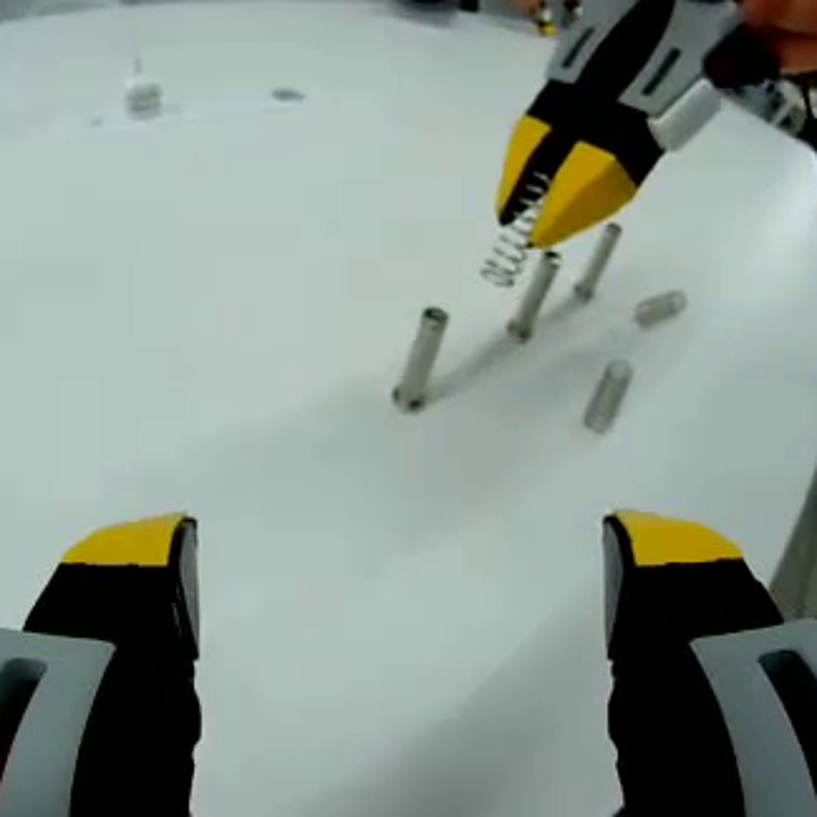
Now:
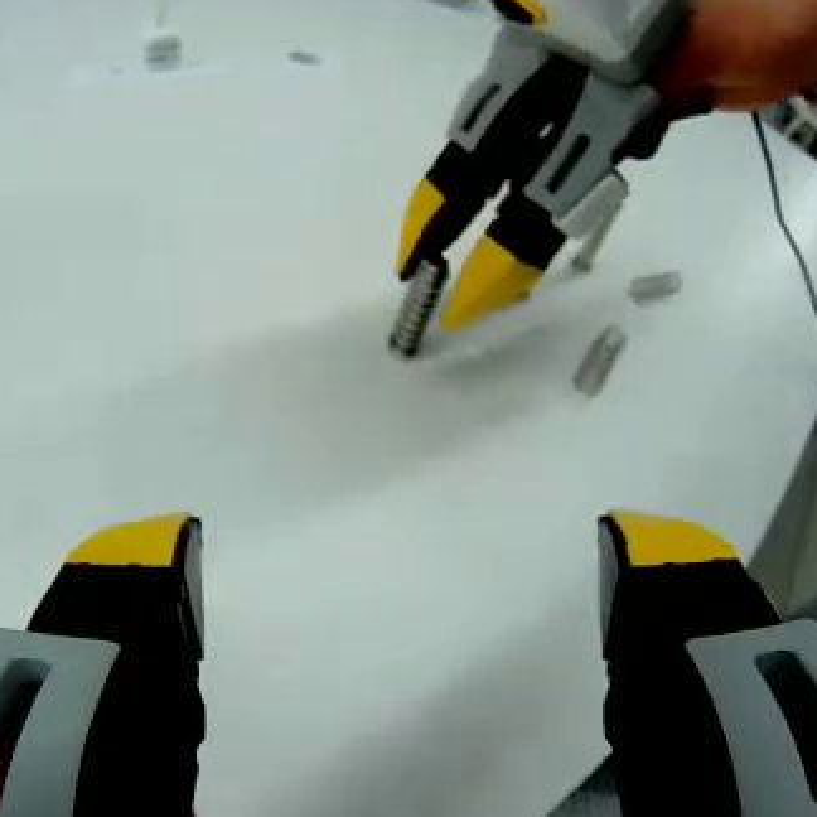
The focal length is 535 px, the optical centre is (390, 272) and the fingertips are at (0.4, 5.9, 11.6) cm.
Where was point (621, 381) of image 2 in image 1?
[632, 411]
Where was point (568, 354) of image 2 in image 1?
[576, 390]
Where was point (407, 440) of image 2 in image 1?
[420, 492]
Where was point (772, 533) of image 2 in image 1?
[790, 551]
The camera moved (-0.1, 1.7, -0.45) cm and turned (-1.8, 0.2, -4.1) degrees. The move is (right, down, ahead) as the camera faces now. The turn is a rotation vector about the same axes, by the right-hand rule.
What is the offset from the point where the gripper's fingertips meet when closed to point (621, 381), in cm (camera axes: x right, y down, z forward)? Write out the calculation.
In image 1: (632, 411)
Lens distortion: too large to triangulate
Depth ≈ 29.1 cm
Right of the camera ≈ 13.6 cm
Down from the camera ≈ 6.4 cm
Offset = (right, down, depth) − fingertips = (13.6, 6.4, 29.1) − (0.4, 5.9, 11.6) = (13.2, 0.5, 17.5) cm
Between the fingers? no
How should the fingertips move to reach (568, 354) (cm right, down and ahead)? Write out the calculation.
In image 1: (576, 390)
Lens distortion: too large to triangulate
Depth ≈ 29.8 cm
Right of the camera ≈ 10.4 cm
Down from the camera ≈ 4.8 cm
Offset = (right, down, depth) − fingertips = (10.4, 4.8, 29.8) − (0.4, 5.9, 11.6) = (10.0, -1.1, 18.2) cm
Between the fingers? no
